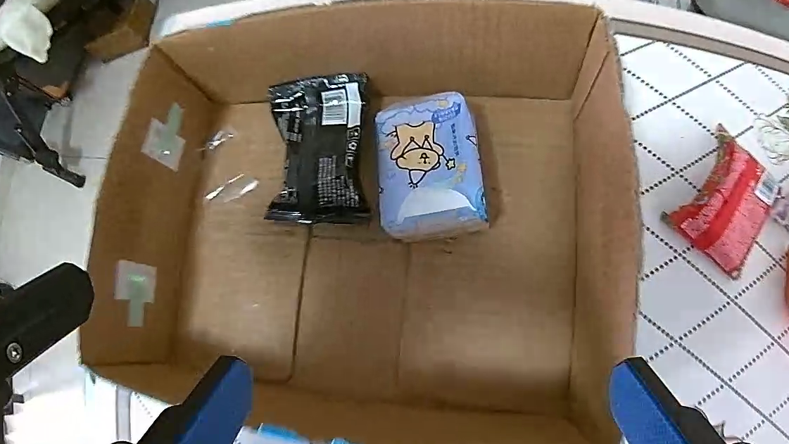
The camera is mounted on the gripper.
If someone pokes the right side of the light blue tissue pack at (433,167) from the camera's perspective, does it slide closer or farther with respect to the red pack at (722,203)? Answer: Farther
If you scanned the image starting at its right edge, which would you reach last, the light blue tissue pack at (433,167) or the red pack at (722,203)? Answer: The light blue tissue pack
